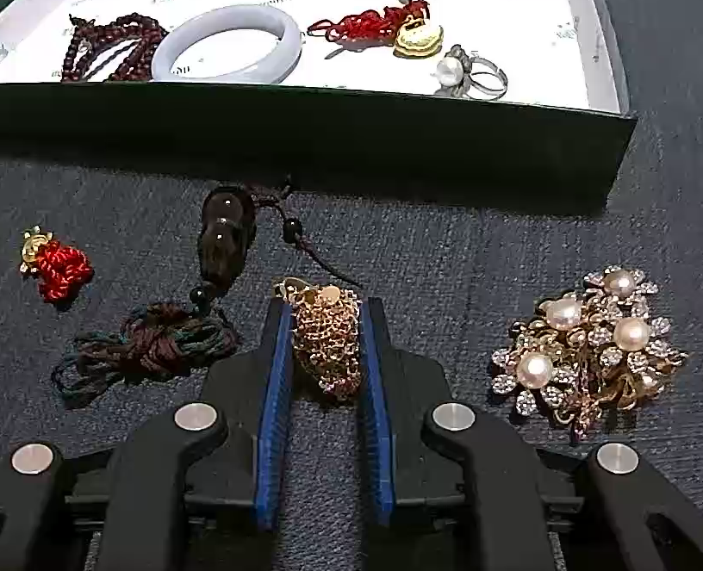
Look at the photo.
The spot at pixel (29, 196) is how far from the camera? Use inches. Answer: approximately 7.3 inches
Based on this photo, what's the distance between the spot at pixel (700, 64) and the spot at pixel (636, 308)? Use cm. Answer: approximately 15.5 centimetres
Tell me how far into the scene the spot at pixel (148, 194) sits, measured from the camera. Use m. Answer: approximately 0.180 metres
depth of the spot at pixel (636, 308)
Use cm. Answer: approximately 12.4 centimetres
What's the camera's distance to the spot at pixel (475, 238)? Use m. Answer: approximately 0.157 metres
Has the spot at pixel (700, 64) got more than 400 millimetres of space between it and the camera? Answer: no
